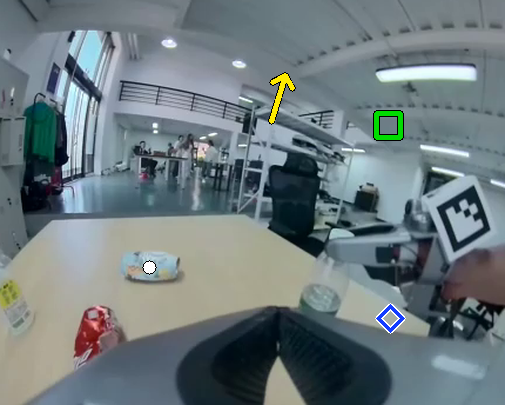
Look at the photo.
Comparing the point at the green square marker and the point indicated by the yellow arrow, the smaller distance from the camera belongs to the point indicated by the yellow arrow.
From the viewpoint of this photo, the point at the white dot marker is 37 cm away.
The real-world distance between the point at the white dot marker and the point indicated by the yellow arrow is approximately 308 cm.
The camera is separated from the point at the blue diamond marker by 30 cm.
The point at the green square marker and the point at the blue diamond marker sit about 476 cm from each other.
